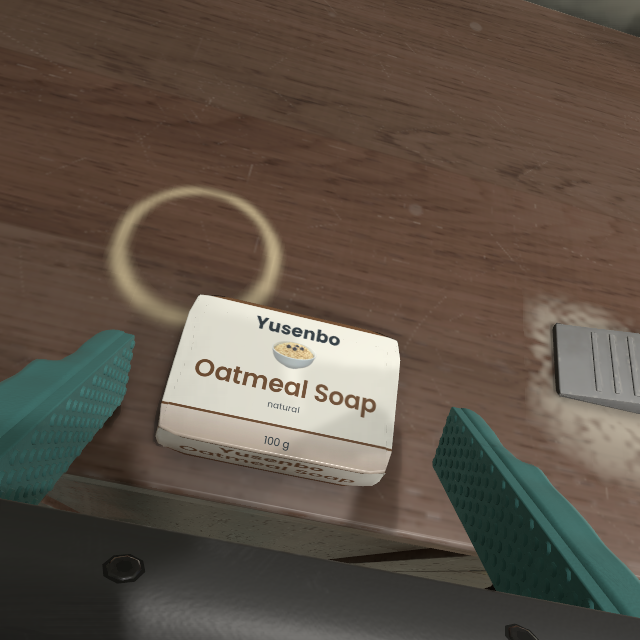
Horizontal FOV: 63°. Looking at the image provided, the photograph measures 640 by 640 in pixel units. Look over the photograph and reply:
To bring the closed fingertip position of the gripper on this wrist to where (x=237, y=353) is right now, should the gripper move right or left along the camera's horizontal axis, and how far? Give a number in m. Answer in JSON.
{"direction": "left", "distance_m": 0.023}

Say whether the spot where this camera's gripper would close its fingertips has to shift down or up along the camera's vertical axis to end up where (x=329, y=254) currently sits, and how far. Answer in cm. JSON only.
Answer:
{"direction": "up", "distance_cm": 6.4}

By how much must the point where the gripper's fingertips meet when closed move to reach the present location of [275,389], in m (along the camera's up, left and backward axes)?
(0.002, 0.007, -0.023)

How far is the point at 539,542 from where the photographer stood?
0.118 metres

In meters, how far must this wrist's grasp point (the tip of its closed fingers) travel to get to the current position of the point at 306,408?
0.024

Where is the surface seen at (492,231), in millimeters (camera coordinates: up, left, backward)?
(52, -102, -310)

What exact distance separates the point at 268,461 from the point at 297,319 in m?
0.059

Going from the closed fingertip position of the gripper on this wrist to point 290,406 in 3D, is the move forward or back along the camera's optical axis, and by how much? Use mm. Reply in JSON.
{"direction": "forward", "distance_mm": 21}

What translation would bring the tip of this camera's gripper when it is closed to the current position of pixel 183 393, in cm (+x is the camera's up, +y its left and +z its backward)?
(0.1, 4.1, -1.5)

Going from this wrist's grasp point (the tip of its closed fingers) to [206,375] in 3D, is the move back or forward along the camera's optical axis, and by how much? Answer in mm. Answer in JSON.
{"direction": "forward", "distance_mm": 20}

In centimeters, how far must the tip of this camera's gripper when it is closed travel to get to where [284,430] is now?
2.2

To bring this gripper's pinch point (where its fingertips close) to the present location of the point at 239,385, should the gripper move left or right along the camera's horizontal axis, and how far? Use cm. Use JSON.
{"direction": "left", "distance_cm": 2.1}

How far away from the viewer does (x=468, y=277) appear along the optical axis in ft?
0.957

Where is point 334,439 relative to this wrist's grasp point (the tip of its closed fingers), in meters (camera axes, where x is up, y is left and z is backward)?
(-0.017, -0.016, -0.019)

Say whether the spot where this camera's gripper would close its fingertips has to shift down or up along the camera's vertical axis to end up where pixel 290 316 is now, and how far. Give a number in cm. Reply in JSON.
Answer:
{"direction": "up", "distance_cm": 3.0}

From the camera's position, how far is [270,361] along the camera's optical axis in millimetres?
211

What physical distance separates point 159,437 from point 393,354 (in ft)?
0.328

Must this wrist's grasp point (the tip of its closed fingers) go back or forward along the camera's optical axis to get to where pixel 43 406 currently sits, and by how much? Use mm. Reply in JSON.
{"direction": "back", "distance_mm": 69}

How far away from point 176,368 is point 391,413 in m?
0.087

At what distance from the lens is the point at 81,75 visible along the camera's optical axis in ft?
0.974
